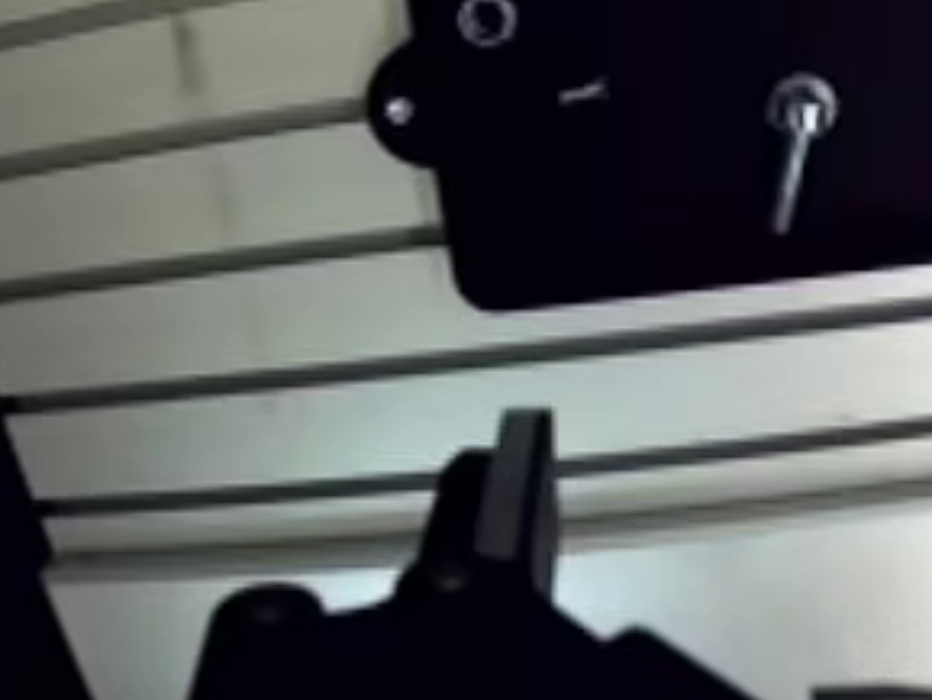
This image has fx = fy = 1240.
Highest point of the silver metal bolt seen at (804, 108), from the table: 1.5 cm
